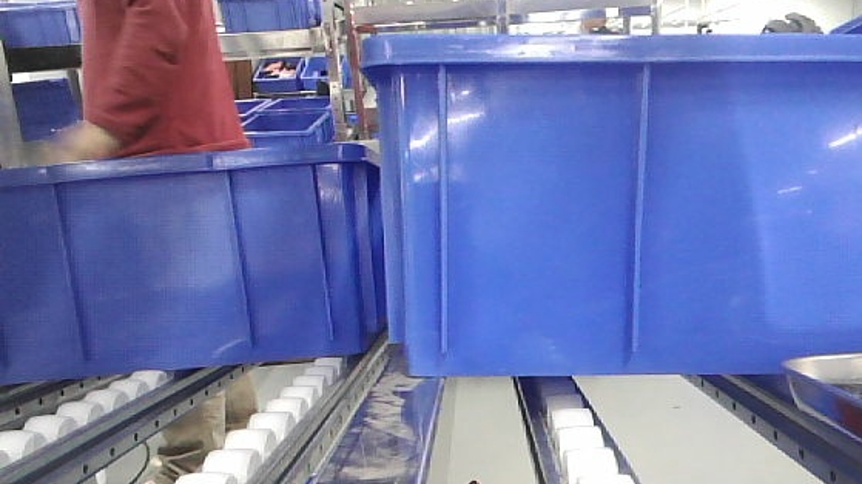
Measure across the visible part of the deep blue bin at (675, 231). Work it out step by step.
True size ≈ 17.6 cm
Endpoints: (675, 36), (675, 372)
Size in pixels = 372 − 36 = 336 px
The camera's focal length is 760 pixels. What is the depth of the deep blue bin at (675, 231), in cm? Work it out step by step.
Depth = focal length × true size / size in pixels = 760 × 17.6 / 336 = 39.8 cm
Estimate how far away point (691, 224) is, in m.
0.404
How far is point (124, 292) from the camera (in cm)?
61.6
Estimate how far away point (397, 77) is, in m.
0.359
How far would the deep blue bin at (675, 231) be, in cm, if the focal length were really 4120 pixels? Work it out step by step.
Depth = focal length × true size / size in pixels = 4120 × 17.6 / 336 = 215.8 cm
